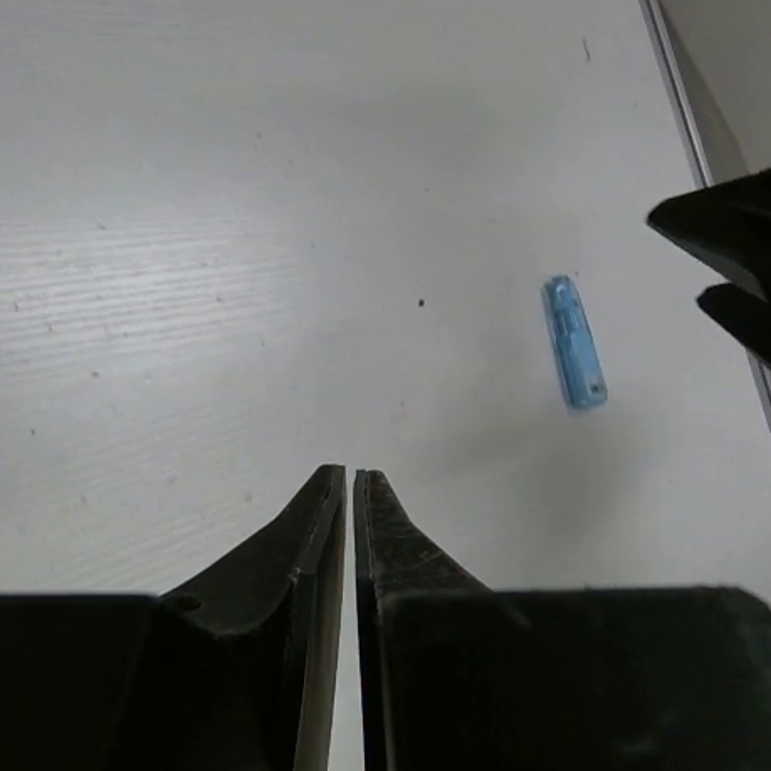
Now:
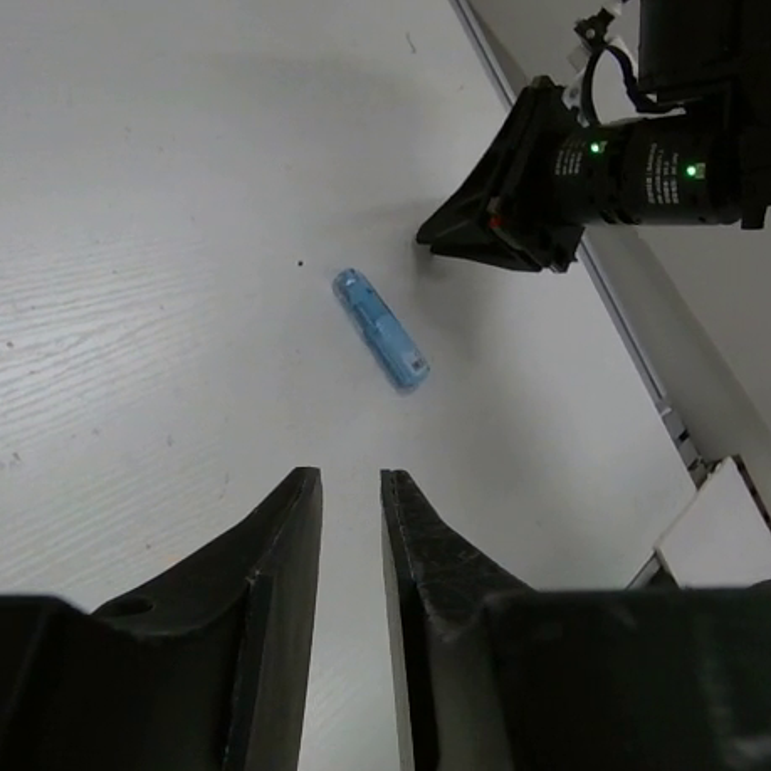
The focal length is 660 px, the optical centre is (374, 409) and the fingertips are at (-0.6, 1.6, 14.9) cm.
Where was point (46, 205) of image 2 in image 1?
[157, 219]
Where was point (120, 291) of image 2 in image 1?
[220, 322]
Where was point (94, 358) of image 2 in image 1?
[181, 395]
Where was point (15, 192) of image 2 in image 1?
[128, 202]
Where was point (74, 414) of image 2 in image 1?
[151, 456]
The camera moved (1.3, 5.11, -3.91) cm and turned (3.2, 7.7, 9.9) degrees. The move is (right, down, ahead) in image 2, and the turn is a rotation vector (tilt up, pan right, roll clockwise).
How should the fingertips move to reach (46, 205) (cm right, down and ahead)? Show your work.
In image 1: (157, 219)
Lens distortion: small
Corrected for the turn = (157, 219) rotated by (-3.2, -7.7, -9.9) degrees = (29, 298)
Disparity in y = 298 − 205 = 93 px
Pixels from centre = 298 − 409 = -111 px
Depth = (focal length × move down − pixels from centre × move ahead) / disparity = (660 × 5.11 − (-111) × (-3.91)) / 93 = (3372.6 − 434.01) / 93 = 2938.59 / 93 = 31.6 cm
Right of the camera ≈ -15.9 cm
Down from the camera ≈ -9.9 cm
Offset = (right, down, depth) − fingertips = (-15.9, -9.9, 31.6) − (-0.6, 1.6, 14.9) = (-15.3, -11.5, 16.7) cm
If I closed now, would that point be between the fingertips? no
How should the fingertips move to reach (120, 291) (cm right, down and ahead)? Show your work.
In image 1: (220, 322)
Lens distortion: small
Corrected for the turn = (220, 322) rotated by (-3.2, -7.7, -9.9) degrees = (114, 393)
Disparity in y = 393 − 291 = 102 px
Pixels from centre = 393 − 409 = -16 px
Depth = (focal length × move down − pixels from centre × move ahead) / disparity = (660 × 5.11 − (-16) × (-3.91)) / 102 = (3372.6 − 62.56) / 102 = 3310.04 / 102 = 32.5 cm
Right of the camera = (x − centre x) × depth / focal length = (120 − 374) × 32.5 / 660 = -12.5 cm
Down from the camera = (y − centre y) × depth / focal length = (291 − 409) × 32.5 / 660 = -5.8 cm
Offset = (right, down, depth) − fingertips = (-12.5, -5.8, 32.5) − (-0.6, 1.6, 14.9) = (-11.9, -7.4, 17.6) cm
If I closed now, would that point be between the fingertips? no
